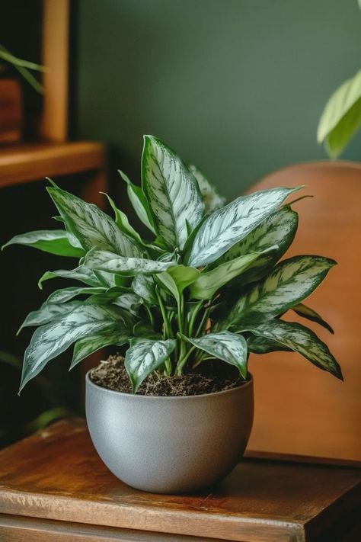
How much distance lies between the pot rim @ column 169, row 398 and the silver and green variegated leaf @ column 234, row 223, point to point?
A: 0.09m
B: 0.20m

B

Less than 3m between the lens and the pot rim @ column 169, row 398?
A: No
B: Yes

B

The gray ceramic pot @ column 170, row 435 vs the point at column 334, row 415: is the first one nearer the camera?
A: No
B: Yes

B

